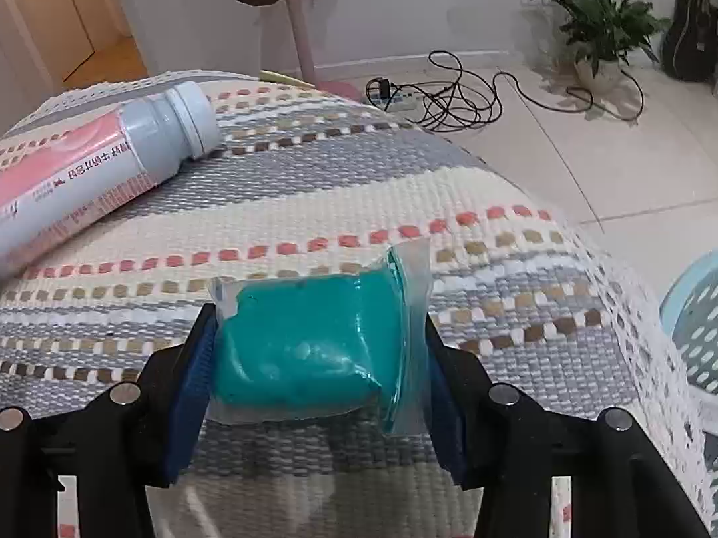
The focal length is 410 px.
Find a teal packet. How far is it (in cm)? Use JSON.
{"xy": [308, 347], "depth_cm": 9.5}
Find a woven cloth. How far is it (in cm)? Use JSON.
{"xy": [330, 530], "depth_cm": 9.8}
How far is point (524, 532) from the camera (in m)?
0.041
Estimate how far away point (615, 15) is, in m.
1.066
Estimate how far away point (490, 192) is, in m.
0.171
